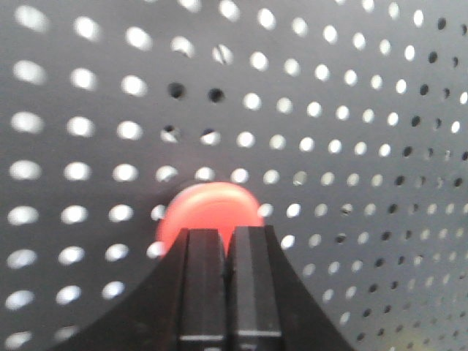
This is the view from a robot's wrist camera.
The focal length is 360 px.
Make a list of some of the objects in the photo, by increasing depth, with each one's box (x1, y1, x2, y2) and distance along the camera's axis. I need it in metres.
- red round object: [156, 182, 264, 252]; 0.132 m
- black perforated metal panel: [0, 0, 468, 351]; 0.169 m

